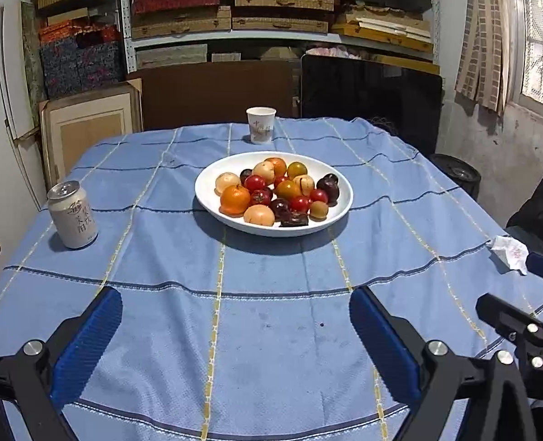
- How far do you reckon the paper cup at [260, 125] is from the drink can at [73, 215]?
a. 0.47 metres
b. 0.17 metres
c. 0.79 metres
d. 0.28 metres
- a
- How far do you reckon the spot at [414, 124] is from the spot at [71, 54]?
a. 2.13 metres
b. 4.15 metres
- a
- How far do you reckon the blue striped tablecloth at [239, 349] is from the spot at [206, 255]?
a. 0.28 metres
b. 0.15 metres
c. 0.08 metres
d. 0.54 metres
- b
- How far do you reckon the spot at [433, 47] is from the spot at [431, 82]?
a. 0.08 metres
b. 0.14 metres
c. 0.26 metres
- c
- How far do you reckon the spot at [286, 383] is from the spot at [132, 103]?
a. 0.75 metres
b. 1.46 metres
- b
